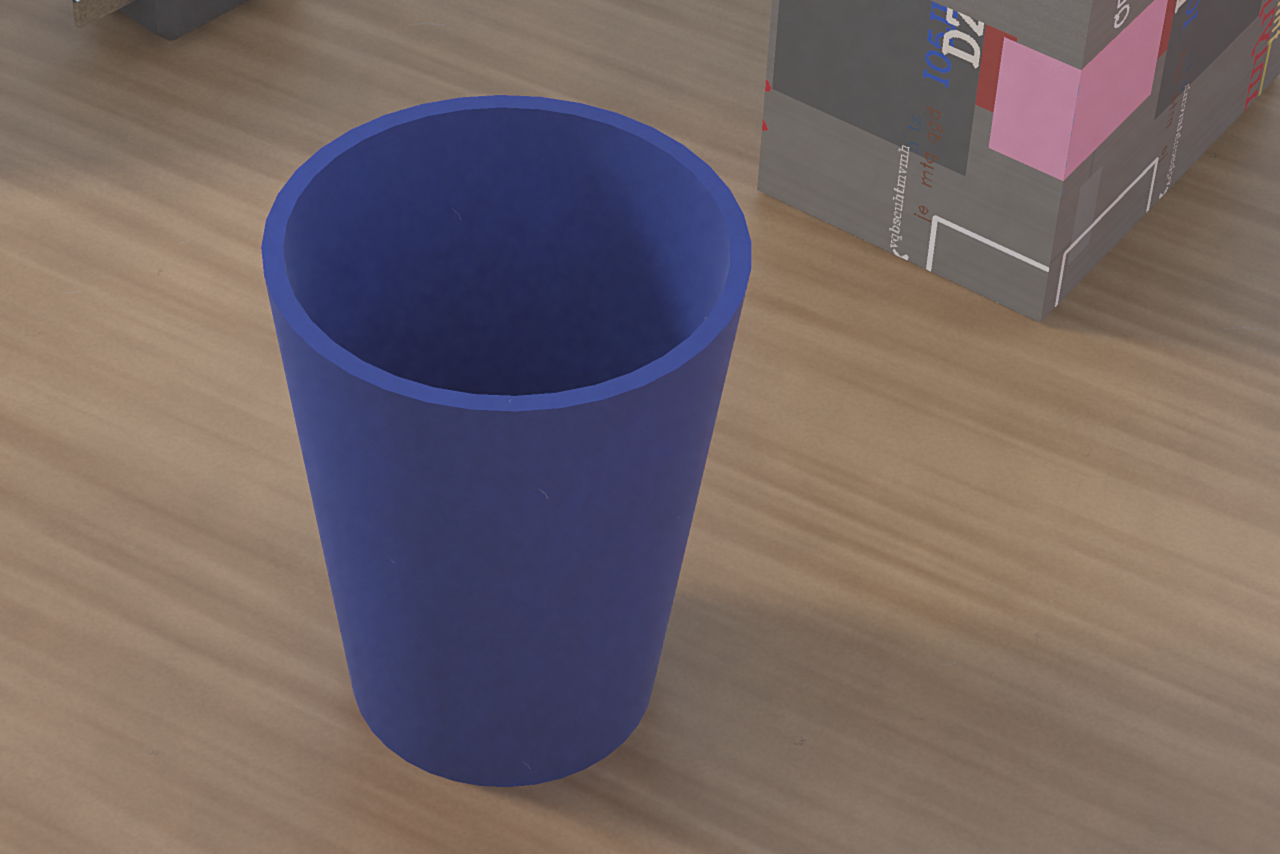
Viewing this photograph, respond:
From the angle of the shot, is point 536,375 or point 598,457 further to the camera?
point 536,375

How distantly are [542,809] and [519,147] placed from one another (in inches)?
3.94

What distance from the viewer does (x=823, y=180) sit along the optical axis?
22.91 inches

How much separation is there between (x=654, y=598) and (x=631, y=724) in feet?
0.105

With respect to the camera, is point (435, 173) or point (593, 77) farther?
point (593, 77)

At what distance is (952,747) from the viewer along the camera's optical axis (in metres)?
0.497

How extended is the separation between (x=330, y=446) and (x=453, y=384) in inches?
2.17

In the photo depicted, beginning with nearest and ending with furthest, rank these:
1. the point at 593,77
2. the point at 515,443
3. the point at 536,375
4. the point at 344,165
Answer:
1. the point at 515,443
2. the point at 344,165
3. the point at 536,375
4. the point at 593,77

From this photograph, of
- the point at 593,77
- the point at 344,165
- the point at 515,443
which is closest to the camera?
the point at 515,443

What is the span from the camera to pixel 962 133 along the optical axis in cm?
55.5

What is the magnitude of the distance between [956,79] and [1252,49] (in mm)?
84

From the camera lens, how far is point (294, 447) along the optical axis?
1.772ft

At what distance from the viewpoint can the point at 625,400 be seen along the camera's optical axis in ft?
1.394

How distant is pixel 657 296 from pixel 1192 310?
0.457ft

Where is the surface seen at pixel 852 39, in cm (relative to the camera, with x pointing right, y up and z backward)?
(3.7, 6.8, -55.8)

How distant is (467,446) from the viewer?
426mm

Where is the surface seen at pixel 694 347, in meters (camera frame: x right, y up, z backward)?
(0.007, 0.011, -0.430)

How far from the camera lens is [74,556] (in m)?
0.520

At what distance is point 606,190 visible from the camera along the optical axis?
1.548 feet

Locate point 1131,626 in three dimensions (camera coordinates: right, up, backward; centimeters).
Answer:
(7.9, -3.2, -51.7)

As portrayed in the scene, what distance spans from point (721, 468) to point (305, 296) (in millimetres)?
107

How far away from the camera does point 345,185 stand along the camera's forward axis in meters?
0.461

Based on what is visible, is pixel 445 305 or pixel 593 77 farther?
pixel 593 77
